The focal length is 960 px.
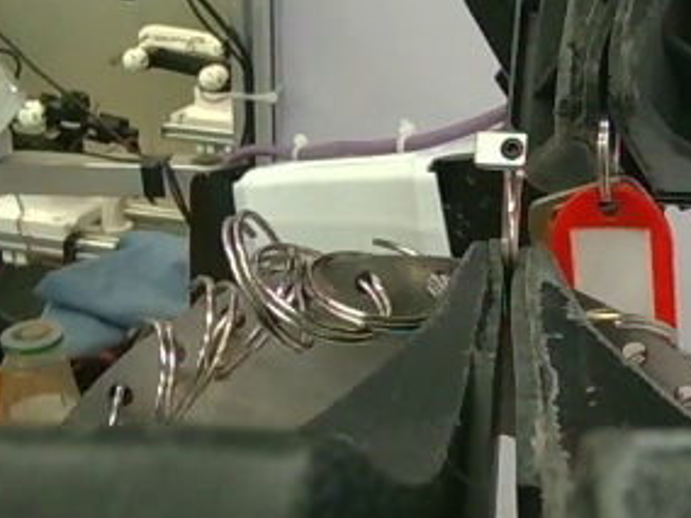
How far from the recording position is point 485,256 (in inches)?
5.31

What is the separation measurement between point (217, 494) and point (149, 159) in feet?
2.64

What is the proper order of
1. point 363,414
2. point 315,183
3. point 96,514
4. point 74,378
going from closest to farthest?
point 96,514 → point 363,414 → point 315,183 → point 74,378

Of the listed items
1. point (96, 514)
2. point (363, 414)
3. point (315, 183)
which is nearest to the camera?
point (96, 514)

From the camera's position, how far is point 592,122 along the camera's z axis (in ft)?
0.50

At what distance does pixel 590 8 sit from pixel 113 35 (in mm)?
2480

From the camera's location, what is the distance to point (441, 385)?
0.299 ft

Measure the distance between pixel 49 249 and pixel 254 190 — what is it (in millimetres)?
981

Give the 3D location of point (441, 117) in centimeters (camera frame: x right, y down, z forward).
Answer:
(7.6, -11.1, 74.2)

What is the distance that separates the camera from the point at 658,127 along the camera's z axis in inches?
6.41

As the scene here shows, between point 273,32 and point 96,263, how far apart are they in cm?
45.7

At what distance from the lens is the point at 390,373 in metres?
0.10

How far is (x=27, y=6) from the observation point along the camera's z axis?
2571mm

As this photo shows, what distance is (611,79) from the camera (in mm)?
150

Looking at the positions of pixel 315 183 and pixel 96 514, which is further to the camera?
pixel 315 183

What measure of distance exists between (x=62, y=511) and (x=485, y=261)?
102mm

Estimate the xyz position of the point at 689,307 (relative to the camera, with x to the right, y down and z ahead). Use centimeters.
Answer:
(27.0, 4.0, 72.7)

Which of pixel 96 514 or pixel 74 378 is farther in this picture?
pixel 74 378

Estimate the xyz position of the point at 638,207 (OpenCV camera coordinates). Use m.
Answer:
(0.050, -0.008, 0.157)

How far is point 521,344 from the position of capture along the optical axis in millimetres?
103

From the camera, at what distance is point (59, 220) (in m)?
1.43

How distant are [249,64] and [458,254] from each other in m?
0.42
